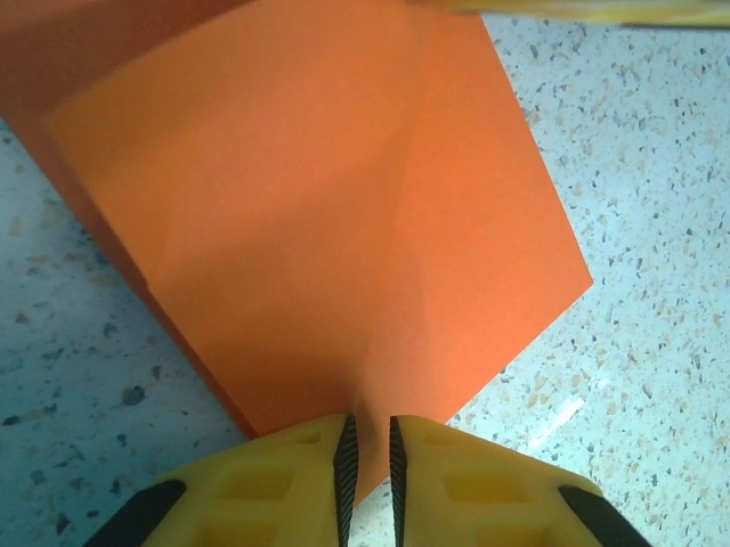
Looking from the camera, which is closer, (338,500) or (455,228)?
(338,500)

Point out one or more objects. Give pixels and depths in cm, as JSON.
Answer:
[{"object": "orange sheet", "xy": [331, 205], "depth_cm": 8.8}]

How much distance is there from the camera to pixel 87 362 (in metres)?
0.073

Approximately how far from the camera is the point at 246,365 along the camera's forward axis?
0.083 meters

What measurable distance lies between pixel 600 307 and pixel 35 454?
13.3 cm

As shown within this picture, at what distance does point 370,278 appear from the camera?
0.093 m

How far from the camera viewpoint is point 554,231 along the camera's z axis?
11.6cm

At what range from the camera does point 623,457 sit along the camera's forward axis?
13.3cm

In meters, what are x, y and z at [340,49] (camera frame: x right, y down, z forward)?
(-0.005, -0.044, 0.087)

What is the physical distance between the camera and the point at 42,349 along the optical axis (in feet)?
0.232

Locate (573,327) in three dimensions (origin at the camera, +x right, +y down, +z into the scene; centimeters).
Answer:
(5.7, 1.5, 12.1)

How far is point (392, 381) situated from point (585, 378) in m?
0.062

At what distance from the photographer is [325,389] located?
0.296 ft

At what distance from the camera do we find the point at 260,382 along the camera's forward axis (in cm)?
8.4

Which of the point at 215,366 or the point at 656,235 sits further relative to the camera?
the point at 656,235

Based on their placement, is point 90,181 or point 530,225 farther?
point 530,225

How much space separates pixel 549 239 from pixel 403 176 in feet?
0.151

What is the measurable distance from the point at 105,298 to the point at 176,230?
0.63 inches
